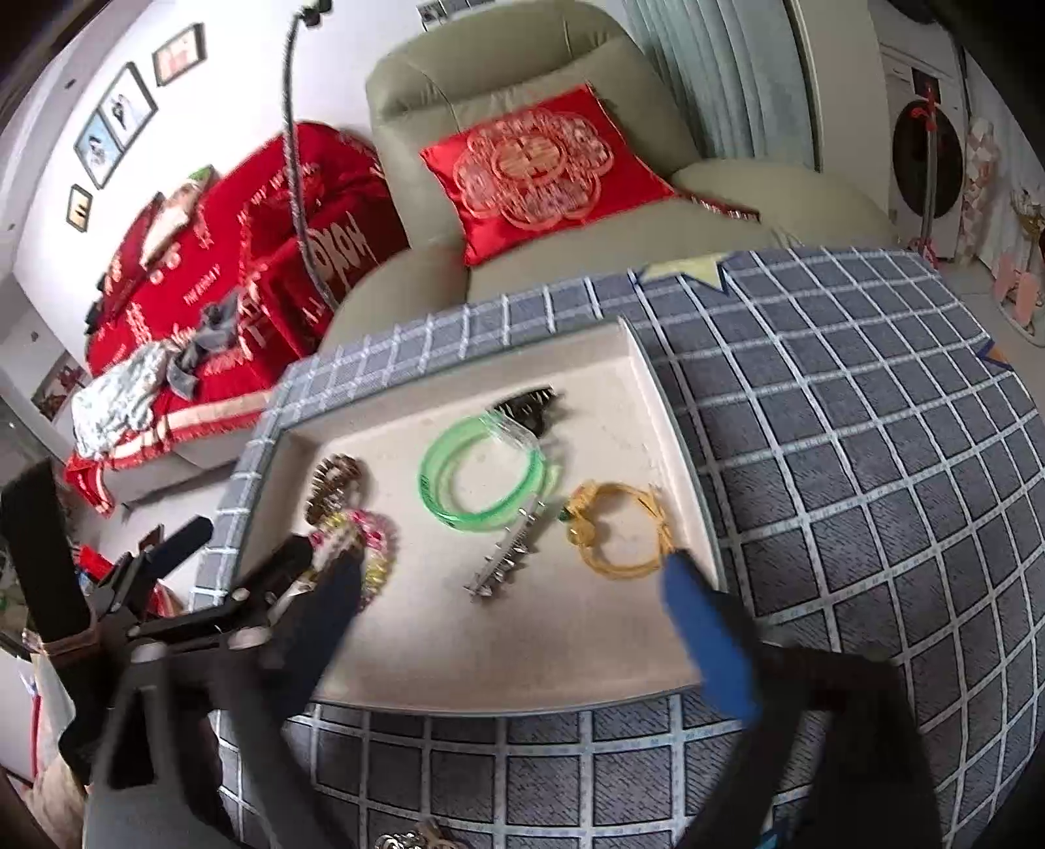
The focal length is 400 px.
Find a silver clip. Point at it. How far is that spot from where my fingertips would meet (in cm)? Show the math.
Where the fingertips would meet: pixel (515, 556), depth ≈ 12.9 cm
Silver clip: pixel (506, 555), depth ≈ 19.8 cm
Ahead = object depth - fingertip depth = 19.8 - 12.9 = 6.9 cm
Right of the fingertips ≈ -0.4 cm
Down from the fingertips ≈ 1.9 cm
Straight-line distance = √(ahead² + right² + down²) = √(6.9² + (-0.4)² + 1.9²) = 7.2 cm
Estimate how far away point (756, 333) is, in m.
0.237
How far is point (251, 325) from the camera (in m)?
0.723
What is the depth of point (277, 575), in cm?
14.3
